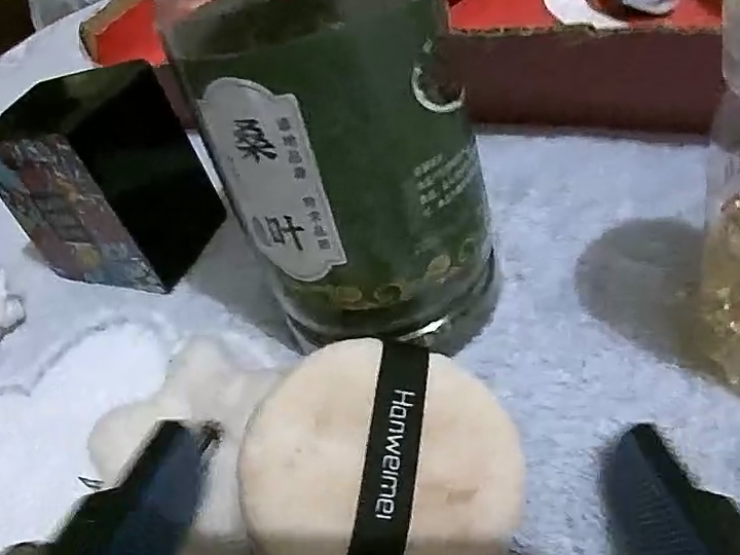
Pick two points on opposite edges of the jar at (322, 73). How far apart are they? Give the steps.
Physical size ≈ 4.7 cm
Edges: (196, 112), (440, 38)
Size in the image = √((440 − 196)² + (112 − 38)²) = 255 px
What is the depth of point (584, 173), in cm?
18.5
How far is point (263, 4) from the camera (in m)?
0.095
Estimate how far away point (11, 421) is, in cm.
16.9
